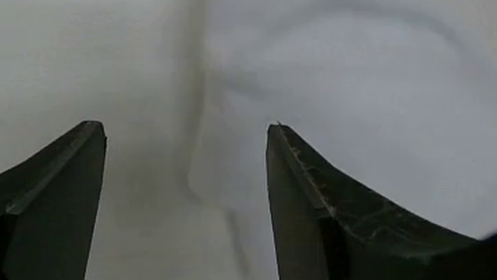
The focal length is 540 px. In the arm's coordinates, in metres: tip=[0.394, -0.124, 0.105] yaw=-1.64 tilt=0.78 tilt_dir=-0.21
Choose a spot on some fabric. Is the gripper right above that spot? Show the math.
Fabric: at (321, 45)
Spot straight below the gripper: (163, 88)
Error right in the picture: about 0.073 m
Error up in the picture: about 0.019 m
Picture right, in the arm's axes = (cos(yaw), sin(yaw)) = (cos(-1.64), sin(-1.64)) = (-0.069, -0.998)
Picture up, in the arm's axes = (-sin(yaw), cos(yaw)) = (0.998, -0.069)
Move = error right * picture right + error up * picture up = 0.073 * (-0.069, -0.998) + 0.019 * (0.998, -0.069) = (0.014, -0.074) m
Goal = tip + move = (0.394, -0.124) + (0.014, -0.074) = (0.408, -0.198) m
Length of the move = sqrt(0.014^2 + (-0.074)^2) = 0.075 m
Lined up (within 0.02 m)? 0.075 >= 0.02, so no
